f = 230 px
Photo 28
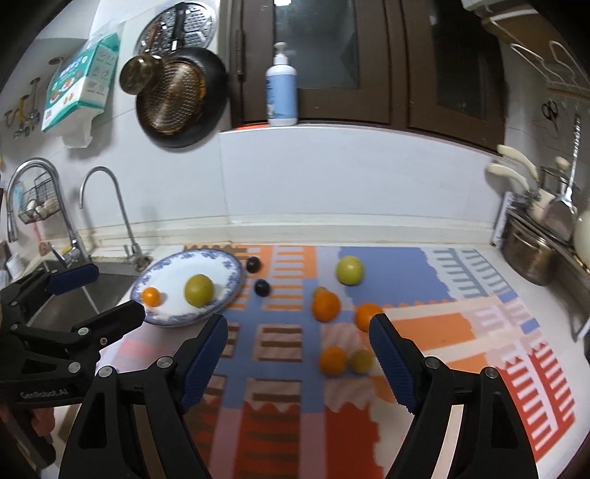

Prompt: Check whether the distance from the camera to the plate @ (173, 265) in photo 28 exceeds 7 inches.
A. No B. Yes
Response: B.

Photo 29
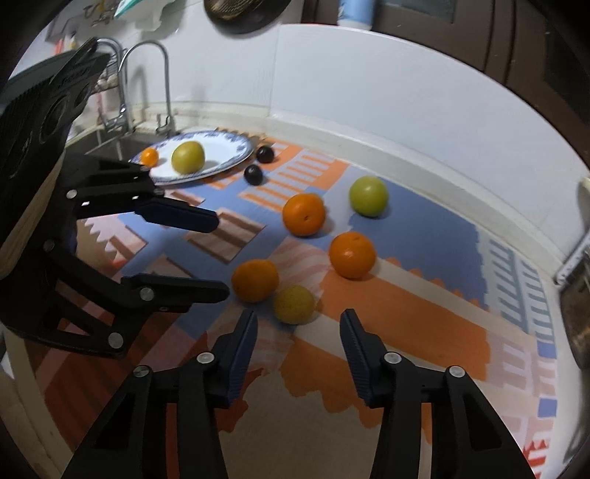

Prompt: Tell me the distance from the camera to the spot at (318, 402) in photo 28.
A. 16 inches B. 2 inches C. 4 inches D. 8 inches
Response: D.

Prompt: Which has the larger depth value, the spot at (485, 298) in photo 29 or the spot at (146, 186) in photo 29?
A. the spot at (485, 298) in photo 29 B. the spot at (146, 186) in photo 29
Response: A.

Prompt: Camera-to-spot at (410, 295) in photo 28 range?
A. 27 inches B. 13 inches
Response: B.

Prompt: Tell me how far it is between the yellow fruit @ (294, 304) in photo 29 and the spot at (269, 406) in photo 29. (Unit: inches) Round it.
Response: 3 inches

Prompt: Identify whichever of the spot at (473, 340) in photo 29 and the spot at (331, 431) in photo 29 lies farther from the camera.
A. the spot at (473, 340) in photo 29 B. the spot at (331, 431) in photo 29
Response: A.

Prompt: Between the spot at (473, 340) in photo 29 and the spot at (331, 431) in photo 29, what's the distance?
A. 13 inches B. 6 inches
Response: B.

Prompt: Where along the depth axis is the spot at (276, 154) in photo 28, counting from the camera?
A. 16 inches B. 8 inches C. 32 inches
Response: A.

